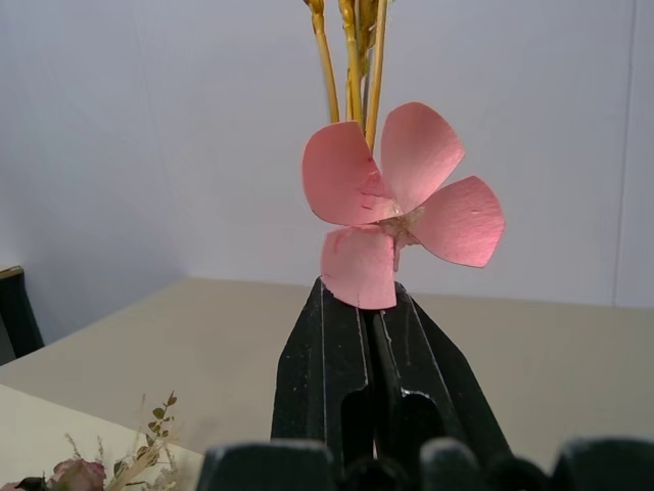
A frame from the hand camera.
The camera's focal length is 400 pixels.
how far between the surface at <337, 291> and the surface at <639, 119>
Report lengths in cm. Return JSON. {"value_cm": 58.7}
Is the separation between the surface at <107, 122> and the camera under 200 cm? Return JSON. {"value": true}
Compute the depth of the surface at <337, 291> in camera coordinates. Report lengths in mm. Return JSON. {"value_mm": 79}
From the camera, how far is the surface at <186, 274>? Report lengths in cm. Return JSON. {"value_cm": 88.4}
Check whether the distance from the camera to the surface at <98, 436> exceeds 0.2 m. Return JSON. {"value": true}
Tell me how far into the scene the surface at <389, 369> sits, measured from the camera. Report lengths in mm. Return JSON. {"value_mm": 65}
